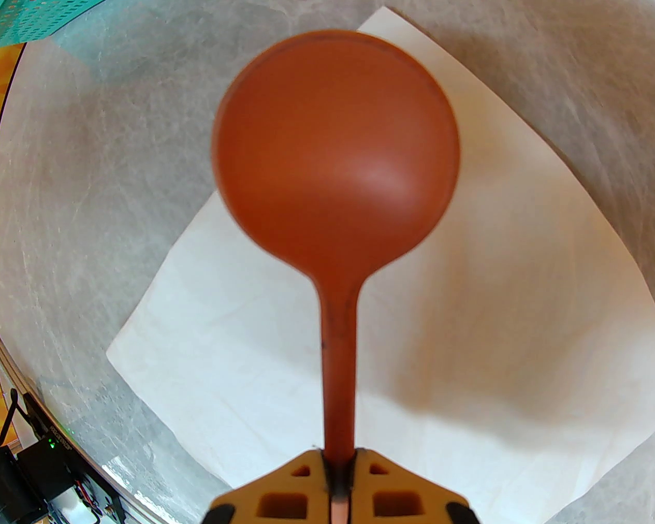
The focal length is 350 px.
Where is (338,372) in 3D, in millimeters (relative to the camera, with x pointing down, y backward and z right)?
(23, -71, 2)

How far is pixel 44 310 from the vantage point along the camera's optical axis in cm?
20.4

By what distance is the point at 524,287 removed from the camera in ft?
0.313

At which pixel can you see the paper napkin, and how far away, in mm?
(514, 334), 98 mm

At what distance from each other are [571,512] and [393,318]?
132mm

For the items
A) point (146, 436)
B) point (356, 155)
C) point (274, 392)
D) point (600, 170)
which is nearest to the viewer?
point (356, 155)

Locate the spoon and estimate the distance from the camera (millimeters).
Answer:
(335, 153), 57 millimeters

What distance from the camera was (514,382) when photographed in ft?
0.324

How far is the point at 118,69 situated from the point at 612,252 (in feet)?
0.816

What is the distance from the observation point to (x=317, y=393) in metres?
0.124

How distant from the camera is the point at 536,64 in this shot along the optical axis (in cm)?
8.5

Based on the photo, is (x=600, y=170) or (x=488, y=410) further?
(x=488, y=410)

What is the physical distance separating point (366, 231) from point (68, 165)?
0.216 metres

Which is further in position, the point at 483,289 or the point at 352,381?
the point at 483,289

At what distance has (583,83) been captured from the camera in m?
0.079

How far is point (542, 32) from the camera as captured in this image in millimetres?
81

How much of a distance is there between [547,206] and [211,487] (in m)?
0.210

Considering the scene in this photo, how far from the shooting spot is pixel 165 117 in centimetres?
13.6

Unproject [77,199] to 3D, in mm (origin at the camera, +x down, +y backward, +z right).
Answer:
(-41, -167, -154)
